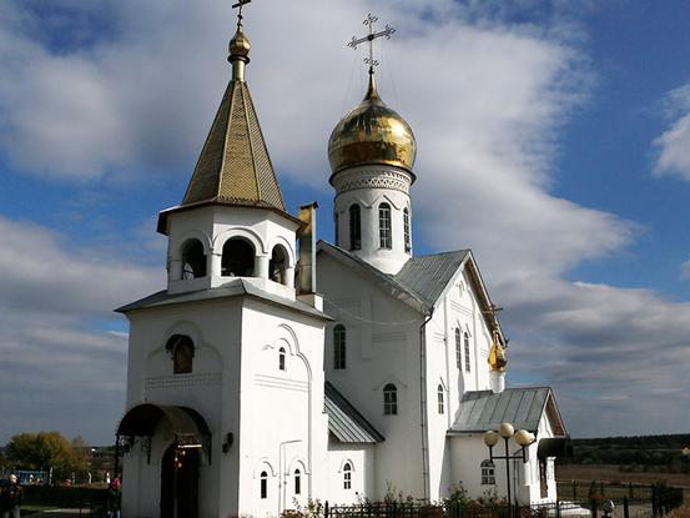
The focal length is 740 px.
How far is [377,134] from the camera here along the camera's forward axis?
2409 cm

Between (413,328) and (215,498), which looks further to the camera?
(413,328)

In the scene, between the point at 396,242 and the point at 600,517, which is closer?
the point at 600,517

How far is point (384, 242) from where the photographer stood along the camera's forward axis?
79.0ft

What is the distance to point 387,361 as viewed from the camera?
68.6 feet

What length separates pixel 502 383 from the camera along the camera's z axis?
2335 cm

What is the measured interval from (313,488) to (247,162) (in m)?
7.80

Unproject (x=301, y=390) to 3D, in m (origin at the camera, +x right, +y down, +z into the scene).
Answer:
(-1.02, 3.06, 17.16)

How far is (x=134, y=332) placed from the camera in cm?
1688

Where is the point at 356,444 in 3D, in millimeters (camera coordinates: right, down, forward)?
(295, 4929, 19510)

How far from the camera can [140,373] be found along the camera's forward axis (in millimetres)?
16522

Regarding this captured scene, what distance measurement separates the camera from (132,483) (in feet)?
52.0

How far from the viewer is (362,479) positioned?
19.6m

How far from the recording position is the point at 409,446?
65.7 feet

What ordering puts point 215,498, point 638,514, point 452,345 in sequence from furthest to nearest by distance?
point 452,345, point 638,514, point 215,498

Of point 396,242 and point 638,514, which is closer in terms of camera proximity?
point 638,514

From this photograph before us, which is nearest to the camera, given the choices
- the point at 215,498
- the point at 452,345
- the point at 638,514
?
the point at 215,498

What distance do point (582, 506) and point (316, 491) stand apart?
839 cm

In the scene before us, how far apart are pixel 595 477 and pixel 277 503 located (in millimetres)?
31737

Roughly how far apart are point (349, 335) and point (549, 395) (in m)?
6.01

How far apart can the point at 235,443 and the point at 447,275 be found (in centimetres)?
973

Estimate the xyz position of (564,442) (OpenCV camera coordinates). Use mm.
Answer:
(6095, 5092, 20546)

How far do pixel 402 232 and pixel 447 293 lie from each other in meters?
3.22
